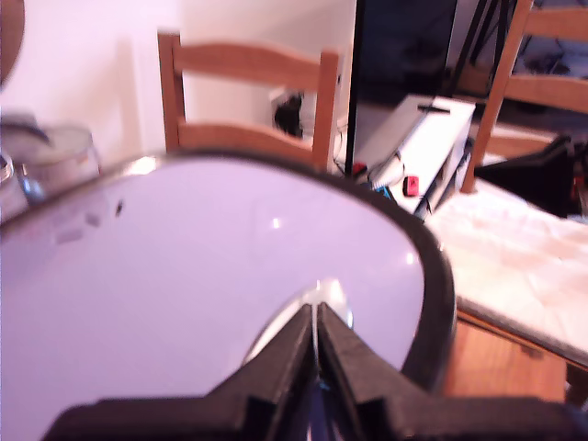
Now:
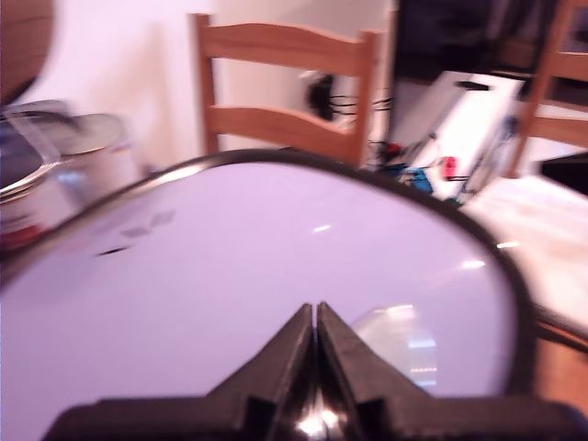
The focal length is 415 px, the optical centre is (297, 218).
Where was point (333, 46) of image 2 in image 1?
[299, 66]
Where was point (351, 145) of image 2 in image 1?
[315, 159]
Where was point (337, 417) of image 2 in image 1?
moved
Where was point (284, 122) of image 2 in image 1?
[252, 138]
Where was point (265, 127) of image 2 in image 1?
[233, 142]
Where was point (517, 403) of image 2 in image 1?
on the gripper
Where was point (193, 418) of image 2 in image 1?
on the gripper
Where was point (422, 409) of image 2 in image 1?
on the gripper
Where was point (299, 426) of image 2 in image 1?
moved
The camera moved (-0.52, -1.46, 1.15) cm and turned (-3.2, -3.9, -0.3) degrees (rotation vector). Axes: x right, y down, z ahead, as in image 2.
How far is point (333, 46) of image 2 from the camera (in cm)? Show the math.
Match in image 1: (299, 66)
Lens distortion: small
Corrected for the turn = (299, 66) rotated by (3.2, 3.9, 0.3) degrees = (329, 39)
Parallax in y = 39 − 46 = -7 px, too small to triangulate
Depth ≈ 50.7 cm
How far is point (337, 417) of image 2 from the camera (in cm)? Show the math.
Match in image 1: it moved, so can't triangulate
Depth ≈ 9.6 cm
